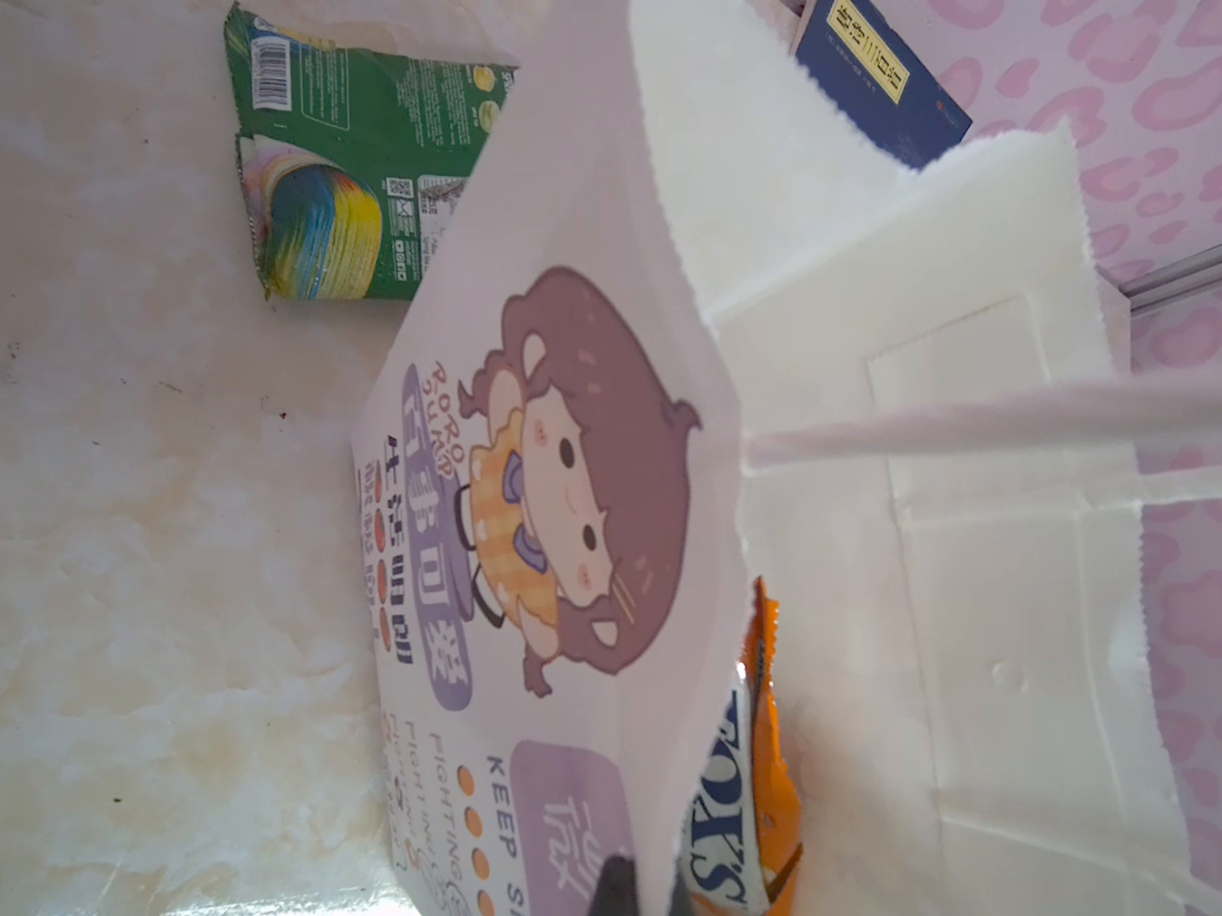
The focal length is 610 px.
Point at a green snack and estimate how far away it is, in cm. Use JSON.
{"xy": [365, 130], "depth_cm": 29.7}
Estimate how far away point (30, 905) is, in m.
0.24
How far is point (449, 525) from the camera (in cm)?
15.5
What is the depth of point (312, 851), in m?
0.28
